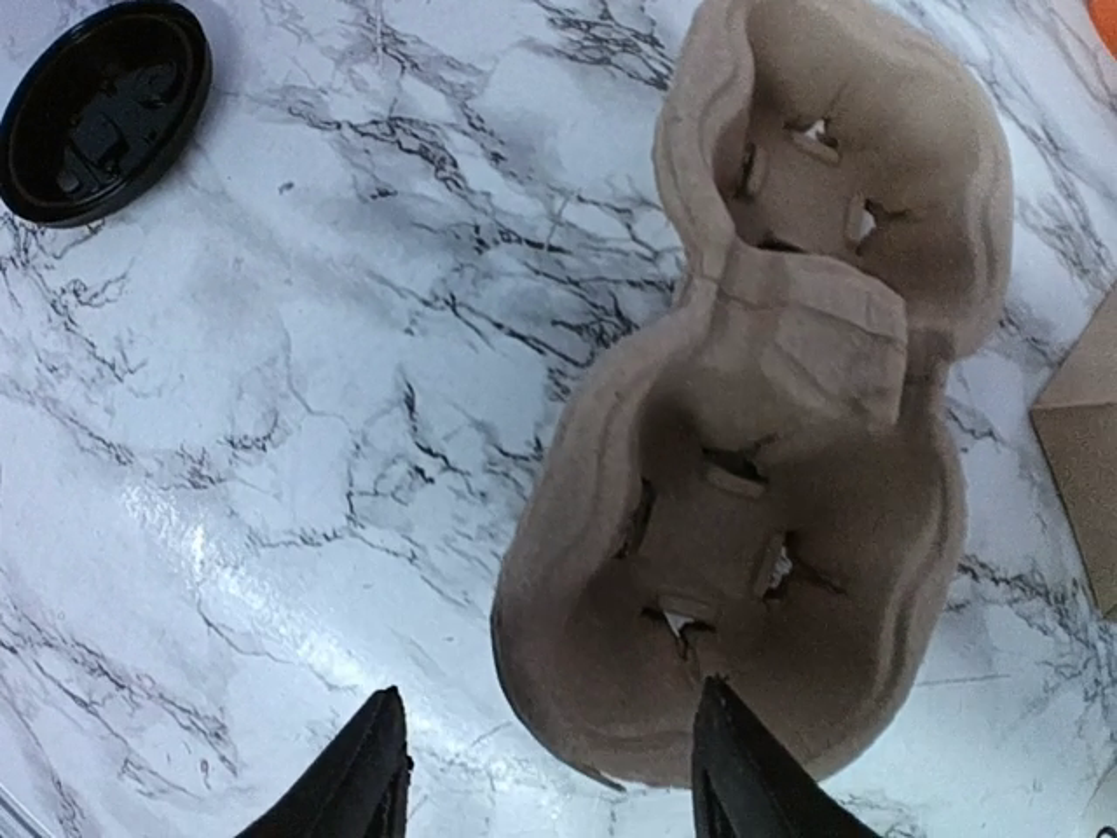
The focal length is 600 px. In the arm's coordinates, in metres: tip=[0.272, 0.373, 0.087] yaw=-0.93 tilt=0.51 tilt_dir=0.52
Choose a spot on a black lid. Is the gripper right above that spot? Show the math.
Black lid: pixel (102, 114)
Where the gripper would land: (542, 672)
Offset right in the image: about -0.153 m
Offset up in the image: about 0.166 m
Image right, in the arm's axes = (cos(yaw), sin(yaw)) = (cos(-0.93), sin(-0.93)) = (0.598, -0.802)
Image up, in the arm's axes = (-sin(yaw), cos(yaw)) = (0.802, 0.598)
Move = offset right * image right + offset up * image up = -0.153 * (0.598, -0.802) + 0.166 * (0.802, 0.598) = (0.042, 0.222) m
Target = tip + move = (0.272, 0.373) + (0.042, 0.222) = (0.314, 0.595) m
Length of the move = sqrt(0.042^2 + 0.222^2) = 0.226 m
Lined up (within 0.02 m)? 0.226 >= 0.02, so no
